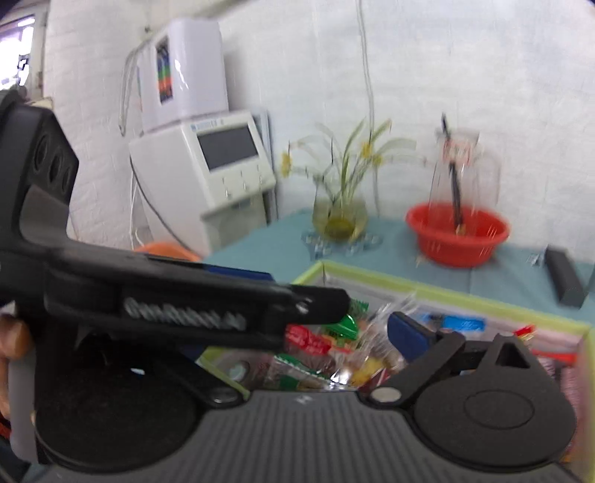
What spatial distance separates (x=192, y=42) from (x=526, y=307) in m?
0.86

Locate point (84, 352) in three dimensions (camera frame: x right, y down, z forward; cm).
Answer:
(-6.8, 3.3, 6.1)

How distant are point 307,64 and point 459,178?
43.7 cm

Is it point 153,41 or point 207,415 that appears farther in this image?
point 153,41

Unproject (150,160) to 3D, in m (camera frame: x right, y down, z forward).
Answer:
(-0.451, -0.246, 0.692)

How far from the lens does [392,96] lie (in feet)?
1.62

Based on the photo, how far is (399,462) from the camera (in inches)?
1.38

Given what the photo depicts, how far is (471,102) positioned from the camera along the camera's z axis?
404 millimetres

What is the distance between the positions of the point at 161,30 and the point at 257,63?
294 mm

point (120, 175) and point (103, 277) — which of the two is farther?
point (120, 175)

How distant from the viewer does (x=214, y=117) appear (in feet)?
1.98

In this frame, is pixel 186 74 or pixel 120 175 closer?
pixel 186 74

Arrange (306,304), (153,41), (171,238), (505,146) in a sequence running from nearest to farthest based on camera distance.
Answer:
(306,304) < (505,146) < (153,41) < (171,238)

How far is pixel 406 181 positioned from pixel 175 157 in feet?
1.76

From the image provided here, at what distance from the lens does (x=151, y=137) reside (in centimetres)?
64.5

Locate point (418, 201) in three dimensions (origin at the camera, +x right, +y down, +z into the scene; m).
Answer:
(0.238, -0.093, 0.554)

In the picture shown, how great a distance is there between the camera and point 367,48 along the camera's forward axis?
1.543ft

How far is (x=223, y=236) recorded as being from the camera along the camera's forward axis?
2.331 ft

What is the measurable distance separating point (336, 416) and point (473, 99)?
0.56m

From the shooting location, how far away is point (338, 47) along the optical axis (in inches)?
19.90

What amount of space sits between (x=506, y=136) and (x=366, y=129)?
0.30 metres

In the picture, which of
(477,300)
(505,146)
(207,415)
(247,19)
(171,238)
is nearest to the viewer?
(207,415)

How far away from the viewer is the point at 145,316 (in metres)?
0.07
